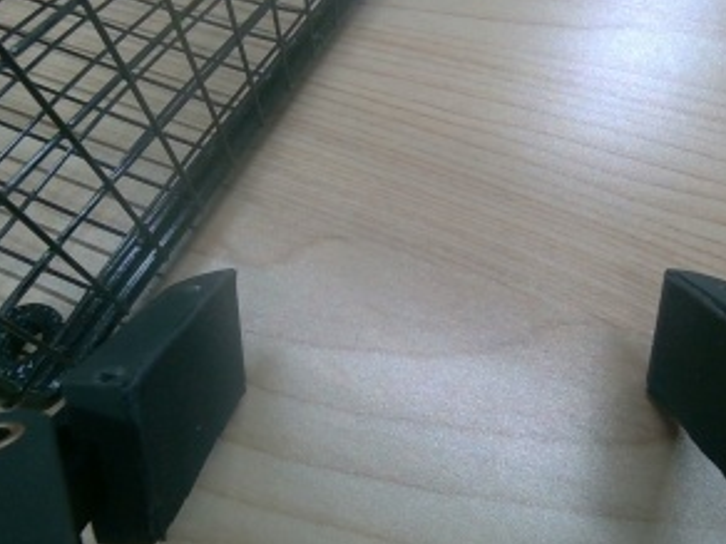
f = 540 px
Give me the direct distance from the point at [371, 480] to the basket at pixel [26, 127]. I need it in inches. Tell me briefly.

Approximately 4.7 inches.

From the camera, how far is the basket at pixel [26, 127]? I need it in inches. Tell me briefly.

Close to 5.5 inches.

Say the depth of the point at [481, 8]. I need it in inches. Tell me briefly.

About 6.1 inches from the camera.

